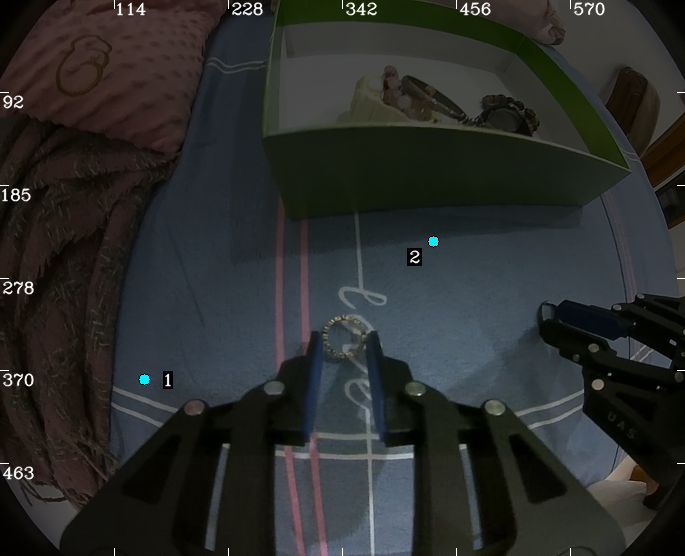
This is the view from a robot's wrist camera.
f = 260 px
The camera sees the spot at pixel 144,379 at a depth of 12.2 cm.
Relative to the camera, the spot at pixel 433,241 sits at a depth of 15.1 cm.
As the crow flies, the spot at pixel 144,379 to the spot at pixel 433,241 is 20.2 cm.
